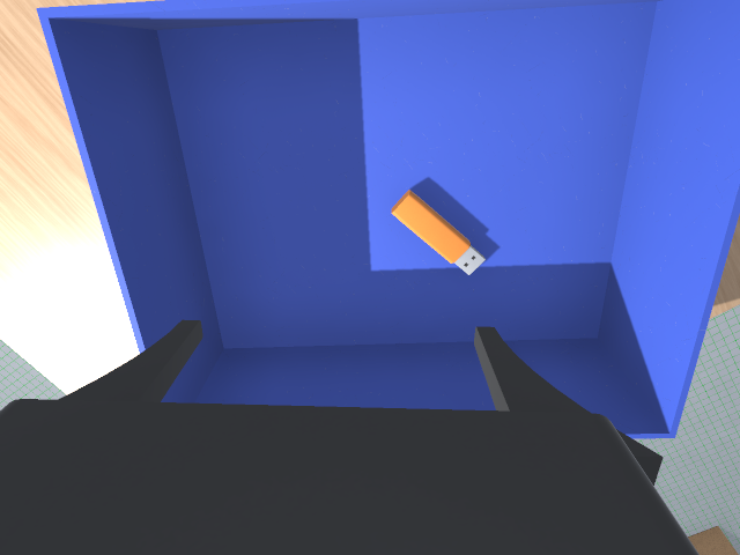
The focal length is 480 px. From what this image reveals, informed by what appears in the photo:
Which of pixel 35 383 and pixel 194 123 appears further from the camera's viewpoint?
pixel 35 383

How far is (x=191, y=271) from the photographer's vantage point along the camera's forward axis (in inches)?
9.47

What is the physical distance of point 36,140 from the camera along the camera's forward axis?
0.237 m

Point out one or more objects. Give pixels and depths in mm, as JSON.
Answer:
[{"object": "bin", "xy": [451, 113], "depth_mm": 224}, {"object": "USB stick", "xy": [437, 231], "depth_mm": 240}]

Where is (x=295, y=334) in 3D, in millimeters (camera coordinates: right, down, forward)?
(-43, 33, 278)

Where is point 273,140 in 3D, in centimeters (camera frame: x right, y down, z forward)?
(-4.7, -6.6, 23.2)

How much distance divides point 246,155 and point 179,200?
0.039 m

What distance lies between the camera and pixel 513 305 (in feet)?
0.874

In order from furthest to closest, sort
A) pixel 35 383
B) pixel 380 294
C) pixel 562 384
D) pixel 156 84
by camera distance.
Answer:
pixel 35 383 → pixel 380 294 → pixel 562 384 → pixel 156 84

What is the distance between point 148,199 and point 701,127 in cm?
21.8

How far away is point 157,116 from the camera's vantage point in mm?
211

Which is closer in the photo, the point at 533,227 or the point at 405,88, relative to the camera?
the point at 405,88

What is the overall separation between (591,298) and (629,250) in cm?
3.9

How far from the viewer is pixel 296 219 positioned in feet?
0.814

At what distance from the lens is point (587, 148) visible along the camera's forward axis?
230mm

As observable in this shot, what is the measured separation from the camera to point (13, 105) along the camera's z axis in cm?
23.1

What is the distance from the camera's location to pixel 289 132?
0.230 m

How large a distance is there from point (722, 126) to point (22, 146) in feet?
1.001
